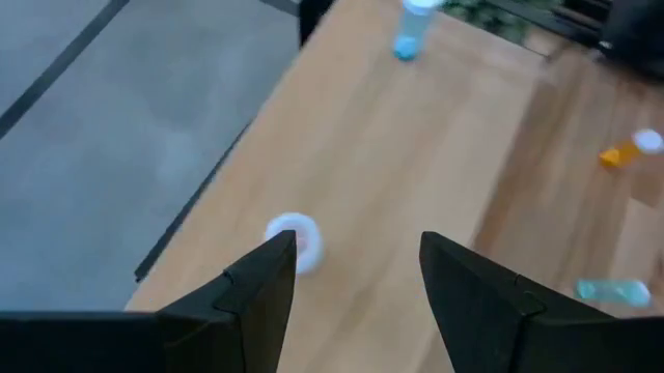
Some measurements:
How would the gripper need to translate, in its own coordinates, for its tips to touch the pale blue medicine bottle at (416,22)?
right: 53 mm; up: 89 mm; forward: 194 mm
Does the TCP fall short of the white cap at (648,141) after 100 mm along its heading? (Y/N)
Y
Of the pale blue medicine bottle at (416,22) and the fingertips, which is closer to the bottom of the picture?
the fingertips
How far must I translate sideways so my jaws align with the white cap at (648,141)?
right: 342 mm
